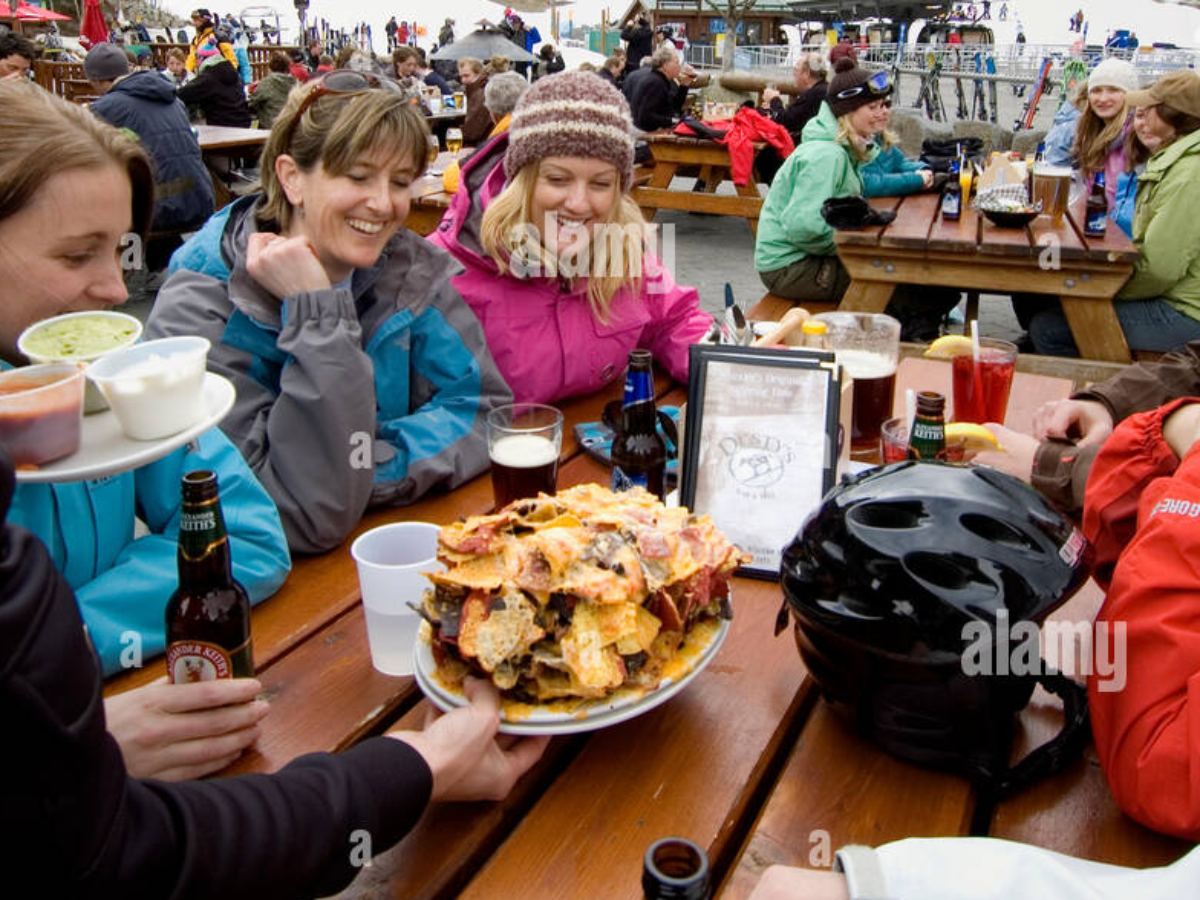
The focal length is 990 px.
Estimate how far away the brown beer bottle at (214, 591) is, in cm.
147.4
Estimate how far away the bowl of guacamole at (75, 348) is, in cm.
175.9
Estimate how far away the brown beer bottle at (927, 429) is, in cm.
189.9
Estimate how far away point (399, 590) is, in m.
1.608
